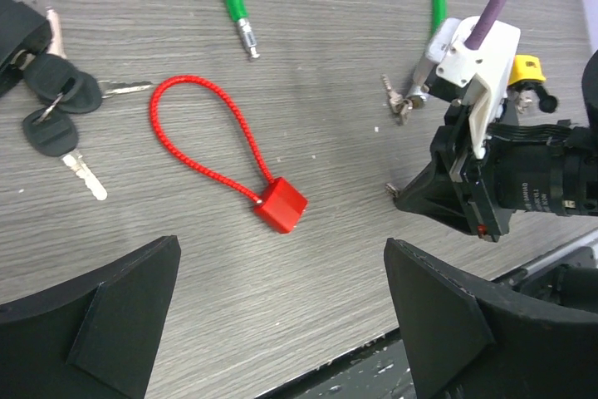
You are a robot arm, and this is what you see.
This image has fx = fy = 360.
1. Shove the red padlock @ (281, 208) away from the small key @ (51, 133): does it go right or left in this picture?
right
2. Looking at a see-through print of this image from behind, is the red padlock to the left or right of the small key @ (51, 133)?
left
